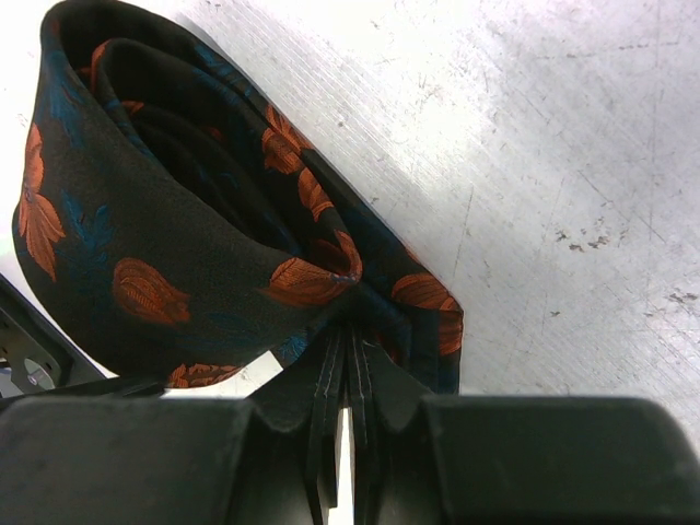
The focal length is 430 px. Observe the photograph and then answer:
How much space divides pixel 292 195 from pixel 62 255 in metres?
0.062

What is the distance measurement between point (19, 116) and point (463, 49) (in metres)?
0.192

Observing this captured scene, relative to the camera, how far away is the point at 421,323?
0.132m

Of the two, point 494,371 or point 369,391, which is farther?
point 494,371

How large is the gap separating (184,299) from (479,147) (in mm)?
81

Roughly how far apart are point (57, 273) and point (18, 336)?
22.8 cm

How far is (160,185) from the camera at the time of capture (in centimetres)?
9.5

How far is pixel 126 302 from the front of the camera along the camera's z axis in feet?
0.357

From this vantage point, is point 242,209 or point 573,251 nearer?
point 573,251

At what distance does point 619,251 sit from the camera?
10.3 cm

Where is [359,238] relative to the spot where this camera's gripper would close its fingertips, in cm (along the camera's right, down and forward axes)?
(0.6, -2.5, -2.1)

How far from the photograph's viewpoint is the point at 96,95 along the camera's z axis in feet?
0.320

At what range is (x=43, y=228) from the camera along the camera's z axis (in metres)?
0.110

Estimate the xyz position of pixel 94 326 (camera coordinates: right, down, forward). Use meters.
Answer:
(-0.069, 0.018, 0.116)

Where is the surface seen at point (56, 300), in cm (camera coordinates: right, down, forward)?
(-8.0, 1.1, 11.8)

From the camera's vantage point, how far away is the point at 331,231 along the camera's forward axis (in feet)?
0.405

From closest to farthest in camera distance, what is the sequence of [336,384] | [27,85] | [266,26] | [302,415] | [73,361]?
[302,415], [336,384], [266,26], [27,85], [73,361]

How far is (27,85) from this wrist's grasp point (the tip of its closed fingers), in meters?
0.158

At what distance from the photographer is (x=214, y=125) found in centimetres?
12.6

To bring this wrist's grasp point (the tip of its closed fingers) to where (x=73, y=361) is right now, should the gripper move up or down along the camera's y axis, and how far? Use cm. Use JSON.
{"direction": "down", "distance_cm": 4.8}

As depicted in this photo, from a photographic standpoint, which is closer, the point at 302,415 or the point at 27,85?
the point at 302,415

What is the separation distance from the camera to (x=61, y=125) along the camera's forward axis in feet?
0.313

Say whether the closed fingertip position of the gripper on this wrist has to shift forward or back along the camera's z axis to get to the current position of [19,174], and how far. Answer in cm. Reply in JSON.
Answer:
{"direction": "forward", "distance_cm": 5.9}

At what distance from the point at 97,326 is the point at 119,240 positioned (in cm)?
3.0

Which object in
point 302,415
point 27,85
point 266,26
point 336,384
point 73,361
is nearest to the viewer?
point 302,415

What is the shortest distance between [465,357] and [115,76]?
0.422 ft

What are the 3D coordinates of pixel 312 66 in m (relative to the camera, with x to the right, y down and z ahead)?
(-0.010, -0.053, 0.116)
